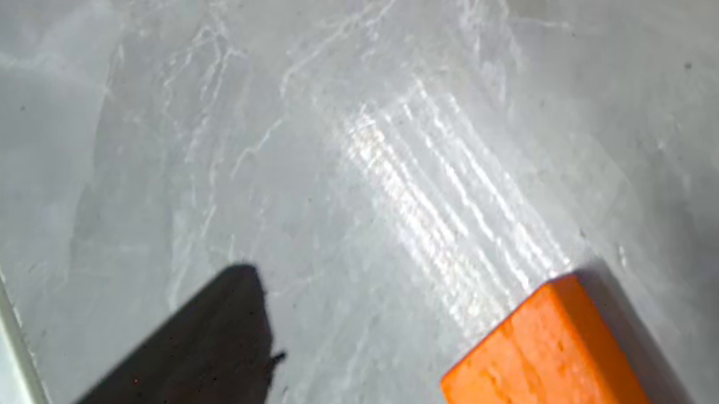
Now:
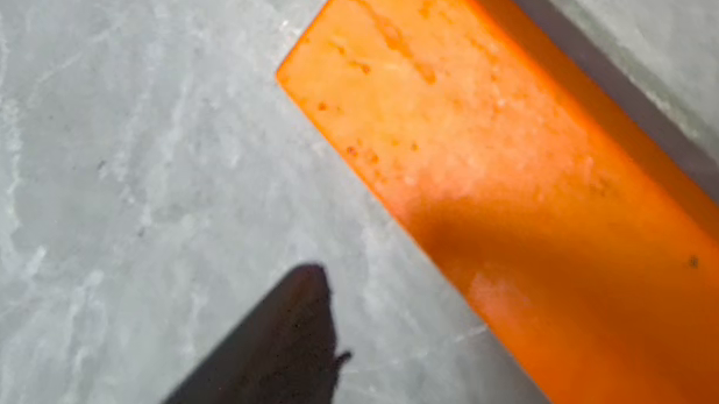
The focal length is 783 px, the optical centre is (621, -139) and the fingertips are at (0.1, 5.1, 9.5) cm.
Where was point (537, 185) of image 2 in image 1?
out of view
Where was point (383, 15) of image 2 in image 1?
[529, 361]
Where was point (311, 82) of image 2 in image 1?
[466, 398]
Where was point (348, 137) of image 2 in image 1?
out of view
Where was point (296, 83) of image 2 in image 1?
[455, 394]
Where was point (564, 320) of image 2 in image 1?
out of view
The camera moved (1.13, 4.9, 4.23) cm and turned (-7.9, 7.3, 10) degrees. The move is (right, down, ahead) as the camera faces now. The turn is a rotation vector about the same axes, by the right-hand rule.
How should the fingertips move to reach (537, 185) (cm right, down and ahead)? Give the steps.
Match in image 1: out of view, so can't triangulate
Depth ≈ 10.3 cm
Right of the camera ≈ -1.1 cm
Down from the camera ≈ 4.0 cm
From the fingertips = (right, down, depth) − fingertips = (-1.1, 4.0, 10.3) − (0.1, 5.1, 9.5) = (-1.2, -1.1, 0.8) cm
Between the fingers? maybe
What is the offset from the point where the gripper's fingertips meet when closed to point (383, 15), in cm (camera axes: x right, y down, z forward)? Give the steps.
Match in image 1: (529, 361)
Lens distortion: small, but non-square pixels can throw off triangulation
Depth ≈ 11.1 cm
Right of the camera ≈ -3.4 cm
Down from the camera ≈ 2.0 cm
From the fingertips = (right, down, depth) − fingertips = (-3.4, 2.0, 11.1) − (0.1, 5.1, 9.5) = (-3.5, -3.1, 1.6) cm
Between the fingers? no
